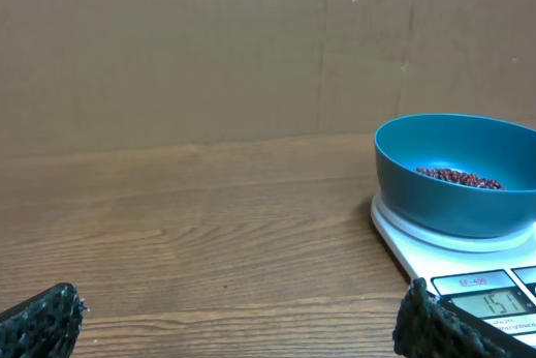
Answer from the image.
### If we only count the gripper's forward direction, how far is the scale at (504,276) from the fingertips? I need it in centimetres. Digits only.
14.8

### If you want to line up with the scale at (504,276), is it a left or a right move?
right

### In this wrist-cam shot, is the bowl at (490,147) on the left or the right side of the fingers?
right

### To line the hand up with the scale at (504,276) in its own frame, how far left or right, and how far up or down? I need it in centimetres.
22.0 right, then 12.2 down

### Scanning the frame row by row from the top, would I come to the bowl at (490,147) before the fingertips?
yes

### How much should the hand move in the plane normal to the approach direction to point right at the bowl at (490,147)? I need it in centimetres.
27.0 right, then 5.3 down

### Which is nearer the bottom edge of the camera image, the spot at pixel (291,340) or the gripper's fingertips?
the spot at pixel (291,340)

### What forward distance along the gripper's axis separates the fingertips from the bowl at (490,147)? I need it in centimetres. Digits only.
27.6

